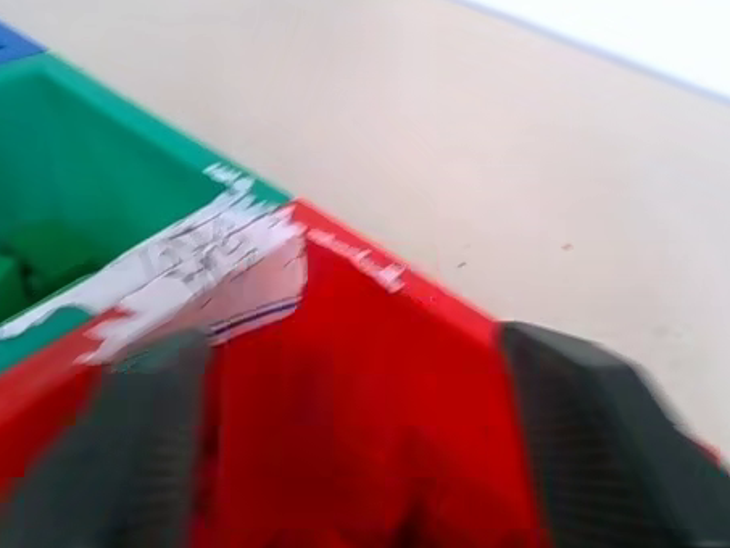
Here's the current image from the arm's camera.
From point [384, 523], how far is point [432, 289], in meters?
Just about 0.065m.

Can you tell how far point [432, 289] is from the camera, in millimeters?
It's roughly 154mm from the lens.

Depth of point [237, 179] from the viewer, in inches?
Close to 7.2in.

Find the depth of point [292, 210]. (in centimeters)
17.2cm, roughly.

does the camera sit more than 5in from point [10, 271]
Yes

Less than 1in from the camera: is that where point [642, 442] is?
No

